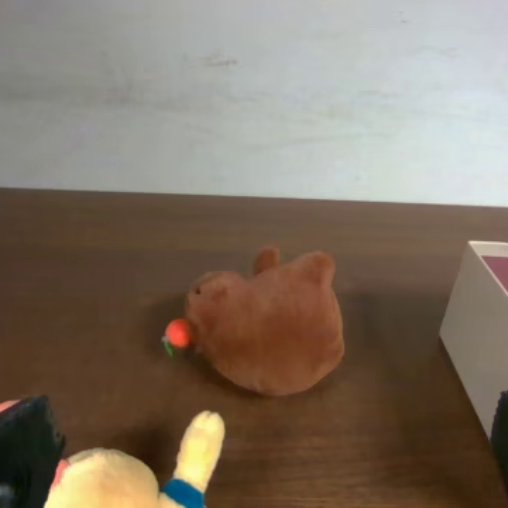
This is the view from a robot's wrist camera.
Q1. The yellow plush toy at (107,480) — how far ahead of the fingertips along the approach axis?
A1. 63 mm.

Q2. Where is the brown plush toy at (261,323) left-right relative to the gripper fingers, and how far?
A2. Left 12 mm.

Q3. How far should I advance the hand so its fingertips are level with the brown plush toy at (261,323)?
A3. 177 mm.

Q4. Say whether the arm needs to shift left or right to align with the yellow plush toy at (107,480).
A4. Left.

